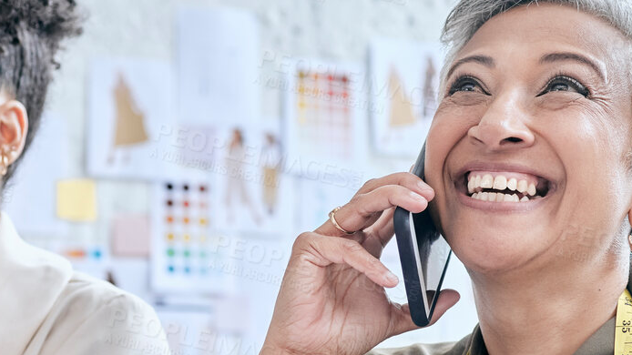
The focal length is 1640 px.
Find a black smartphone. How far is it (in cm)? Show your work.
Pixel: (421, 255)
Edge pixels: (421, 146), (423, 326)
Size in the image = sqrt((423 - 421)^2 + (326 - 146)^2) = 180 px
True size: about 14.3 cm
Depth = focal length * true size / size in the image = 1640 * 14.3 / 180 = 130.3 cm
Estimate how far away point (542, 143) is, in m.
1.260
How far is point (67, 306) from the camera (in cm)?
151.7
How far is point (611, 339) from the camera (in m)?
1.257
